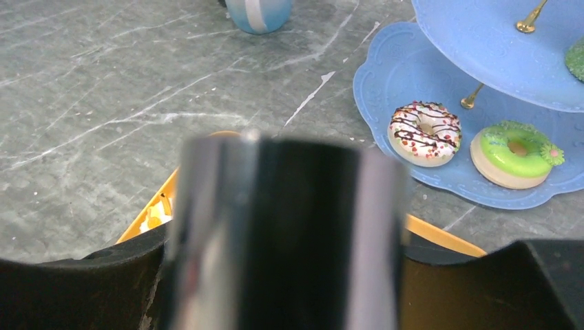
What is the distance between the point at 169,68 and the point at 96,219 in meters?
0.199

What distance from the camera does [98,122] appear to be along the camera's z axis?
0.336 m

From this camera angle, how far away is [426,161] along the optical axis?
0.277 metres

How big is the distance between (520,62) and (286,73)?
233mm

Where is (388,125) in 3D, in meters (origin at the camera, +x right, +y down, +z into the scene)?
(0.097, -0.041, 0.321)

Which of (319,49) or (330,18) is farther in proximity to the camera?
(330,18)

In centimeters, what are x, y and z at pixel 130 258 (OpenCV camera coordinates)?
(-4.2, 2.4, 7.4)

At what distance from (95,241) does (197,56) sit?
24.5 centimetres

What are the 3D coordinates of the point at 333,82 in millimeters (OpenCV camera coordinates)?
(44, -98, 360)

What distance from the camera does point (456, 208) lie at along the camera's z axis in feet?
0.932

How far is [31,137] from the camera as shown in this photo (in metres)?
0.328

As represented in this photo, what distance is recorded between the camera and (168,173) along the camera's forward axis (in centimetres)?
30.5

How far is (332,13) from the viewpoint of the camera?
1.374ft

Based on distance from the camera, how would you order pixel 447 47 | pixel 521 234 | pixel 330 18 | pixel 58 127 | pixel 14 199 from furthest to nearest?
pixel 330 18, pixel 58 127, pixel 14 199, pixel 521 234, pixel 447 47

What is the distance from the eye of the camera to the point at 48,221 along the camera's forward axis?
28.3 cm

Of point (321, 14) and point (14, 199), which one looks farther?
point (321, 14)

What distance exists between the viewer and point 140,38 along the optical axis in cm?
40.1

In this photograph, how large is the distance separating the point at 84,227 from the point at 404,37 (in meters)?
0.409

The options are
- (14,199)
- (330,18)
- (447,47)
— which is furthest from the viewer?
(330,18)

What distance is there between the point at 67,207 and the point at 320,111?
0.277m

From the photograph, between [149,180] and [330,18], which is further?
[330,18]

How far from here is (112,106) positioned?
1.140 feet

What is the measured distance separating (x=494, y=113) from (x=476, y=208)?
0.120m
